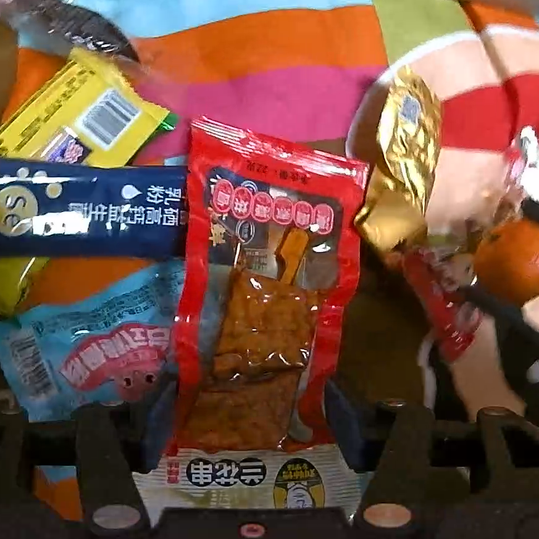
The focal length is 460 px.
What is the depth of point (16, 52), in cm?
17.5
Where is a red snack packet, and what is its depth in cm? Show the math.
Pixel: (273, 244)
Endpoints: (185, 282), (350, 297)
Span in pixels = sqrt((350 - 185)**2 + (297 - 282)**2) = 166 px
Actual span ~ 6.2 cm
Distance = focal length * actual span / span in pixels = 460 * 6.2 / 166 = 17.2 cm
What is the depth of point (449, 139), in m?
0.236
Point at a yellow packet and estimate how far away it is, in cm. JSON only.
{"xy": [87, 115], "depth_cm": 16.6}
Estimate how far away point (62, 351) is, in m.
0.156
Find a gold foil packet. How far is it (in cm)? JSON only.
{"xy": [389, 218], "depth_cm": 19.8}
